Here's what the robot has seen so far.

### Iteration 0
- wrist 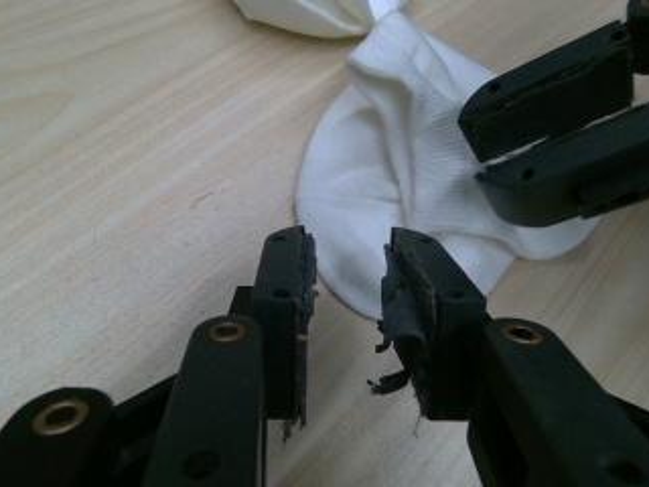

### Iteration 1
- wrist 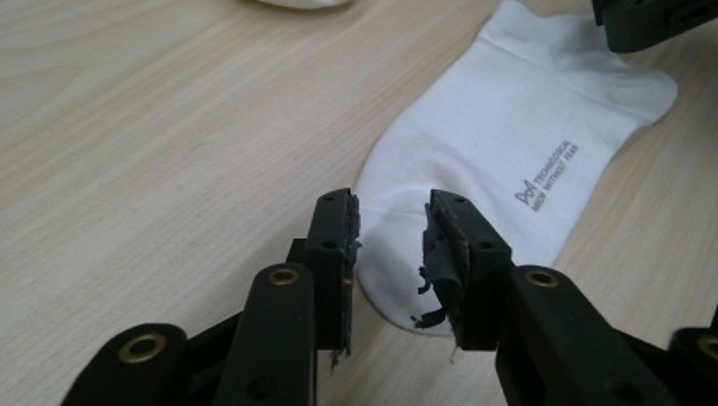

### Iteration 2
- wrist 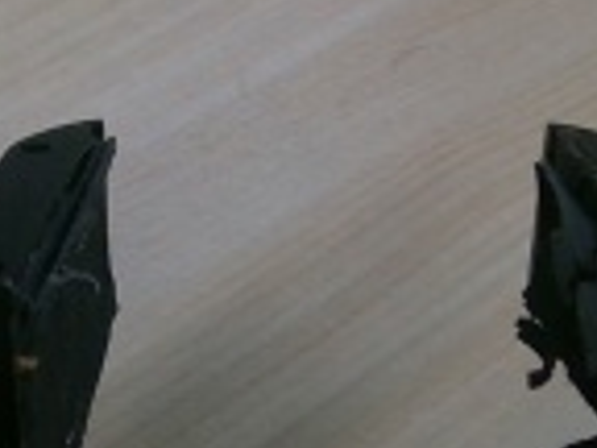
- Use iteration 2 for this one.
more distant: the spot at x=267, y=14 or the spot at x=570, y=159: spot at x=267, y=14
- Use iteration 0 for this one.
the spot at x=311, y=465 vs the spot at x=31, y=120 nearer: spot at x=311, y=465
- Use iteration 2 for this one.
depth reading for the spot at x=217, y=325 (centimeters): 13
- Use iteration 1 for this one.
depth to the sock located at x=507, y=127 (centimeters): 16
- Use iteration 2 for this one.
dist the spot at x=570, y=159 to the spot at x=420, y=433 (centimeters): 6
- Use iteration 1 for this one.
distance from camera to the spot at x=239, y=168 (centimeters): 13
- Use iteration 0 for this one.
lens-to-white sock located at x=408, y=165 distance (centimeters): 14
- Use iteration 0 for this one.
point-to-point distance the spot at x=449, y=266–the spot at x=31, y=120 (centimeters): 13
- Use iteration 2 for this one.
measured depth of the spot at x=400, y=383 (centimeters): 13
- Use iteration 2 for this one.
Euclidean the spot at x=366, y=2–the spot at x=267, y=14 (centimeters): 2
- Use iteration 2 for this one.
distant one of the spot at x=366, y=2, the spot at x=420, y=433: spot at x=366, y=2
